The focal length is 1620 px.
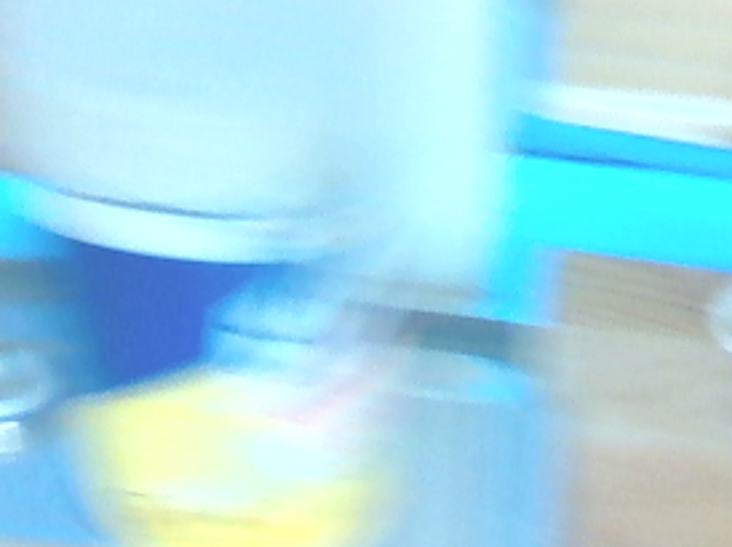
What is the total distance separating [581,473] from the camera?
0.588 metres

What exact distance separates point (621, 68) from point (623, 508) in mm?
219

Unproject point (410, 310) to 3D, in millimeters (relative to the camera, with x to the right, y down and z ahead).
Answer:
(17, 15, 631)

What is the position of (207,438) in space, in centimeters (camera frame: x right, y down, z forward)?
(-4.7, 5.0, 49.2)

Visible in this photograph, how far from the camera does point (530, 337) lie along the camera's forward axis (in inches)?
24.70

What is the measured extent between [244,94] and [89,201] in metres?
0.054

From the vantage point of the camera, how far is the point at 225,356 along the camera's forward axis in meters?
0.473

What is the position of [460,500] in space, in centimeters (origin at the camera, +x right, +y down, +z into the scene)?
(3.3, 8.1, 57.2)

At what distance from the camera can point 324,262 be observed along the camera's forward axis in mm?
475

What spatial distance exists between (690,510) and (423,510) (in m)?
0.098

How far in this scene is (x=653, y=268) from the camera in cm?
66.0

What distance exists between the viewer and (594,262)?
662 mm

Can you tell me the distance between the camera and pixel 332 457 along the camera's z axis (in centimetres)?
50.6

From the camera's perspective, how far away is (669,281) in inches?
25.83

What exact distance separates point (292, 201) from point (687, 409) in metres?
0.226

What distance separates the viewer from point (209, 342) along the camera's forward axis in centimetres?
47.1
